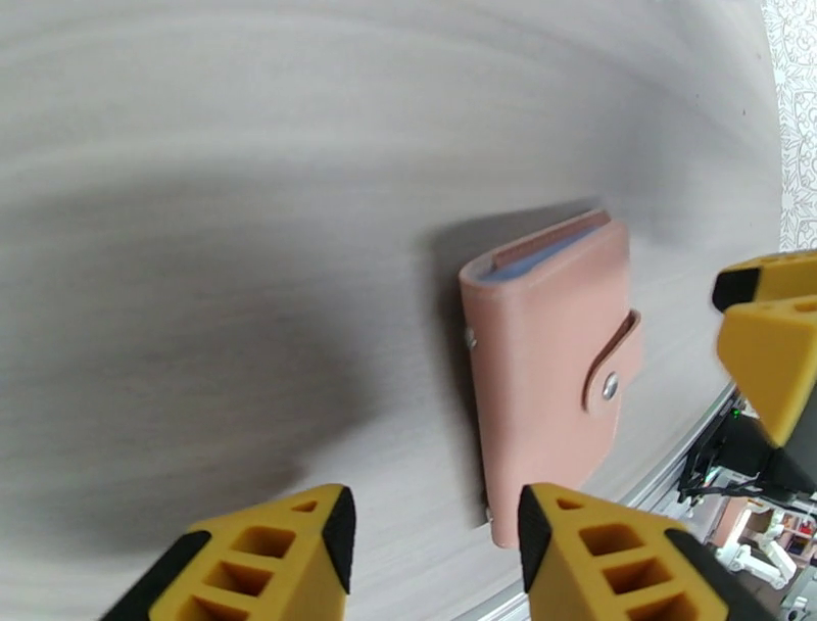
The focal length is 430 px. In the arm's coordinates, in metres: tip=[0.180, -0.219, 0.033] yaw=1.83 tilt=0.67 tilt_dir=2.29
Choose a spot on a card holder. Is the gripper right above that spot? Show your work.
Card holder: pixel (546, 378)
Spot straight below the gripper: (373, 463)
Offset right in the picture ≈ 0.043 m
Offset up in the picture ≈ 0.023 m
Picture right, in the arm's axes = (cos(yaw), sin(yaw)) = (cos(1.83), sin(1.83)) = (-0.256, 0.967)
Picture up, in the arm's axes = (-sin(yaw), cos(yaw)) = (-0.967, -0.256)
Move = offset right * picture right + offset up * picture up = 0.043 * (-0.256, 0.967) + 0.023 * (-0.967, -0.256) = (-0.033, 0.036) m
Target = tip + move = (0.180, -0.219) + (-0.033, 0.036) = (0.147, -0.183) m
Distance to move = sqrt((-0.033)^2 + 0.036^2) = 0.049 m
Lined up (within 0.02 m)? 0.049 >= 0.02, so no
